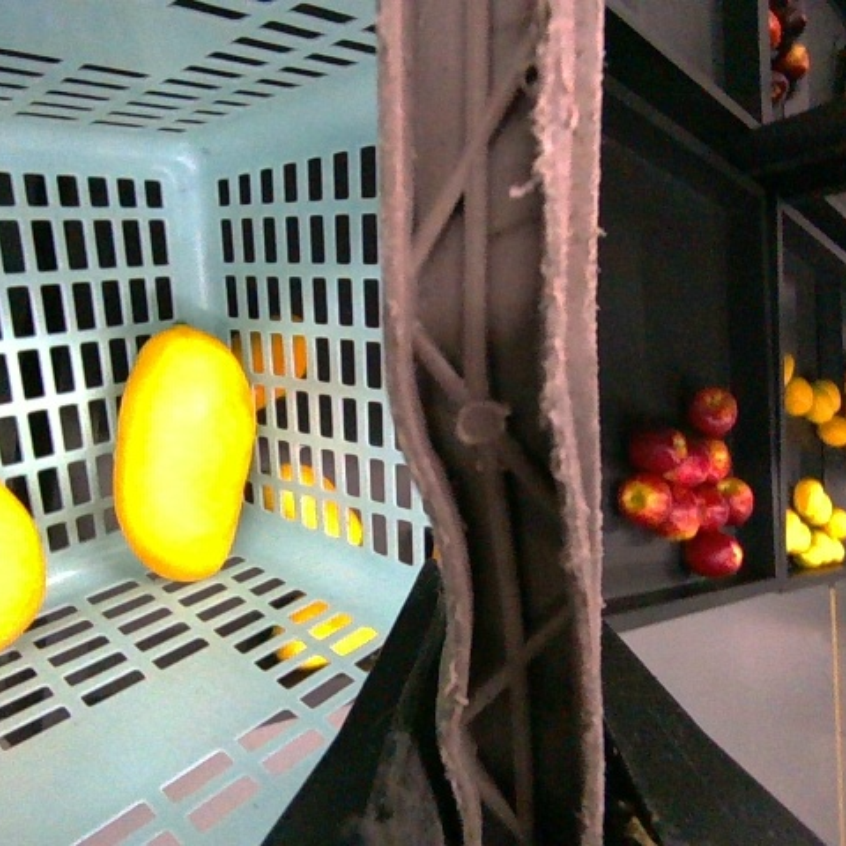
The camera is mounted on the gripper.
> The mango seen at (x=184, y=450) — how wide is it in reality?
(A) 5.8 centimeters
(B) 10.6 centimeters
(A)
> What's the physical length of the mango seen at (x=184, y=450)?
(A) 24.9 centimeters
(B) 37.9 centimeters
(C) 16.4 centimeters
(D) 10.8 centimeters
(D)
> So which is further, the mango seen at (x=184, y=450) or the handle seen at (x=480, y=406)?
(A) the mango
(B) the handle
(A)
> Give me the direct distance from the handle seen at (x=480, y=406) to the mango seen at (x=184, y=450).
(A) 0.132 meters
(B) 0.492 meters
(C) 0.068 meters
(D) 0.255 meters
(D)
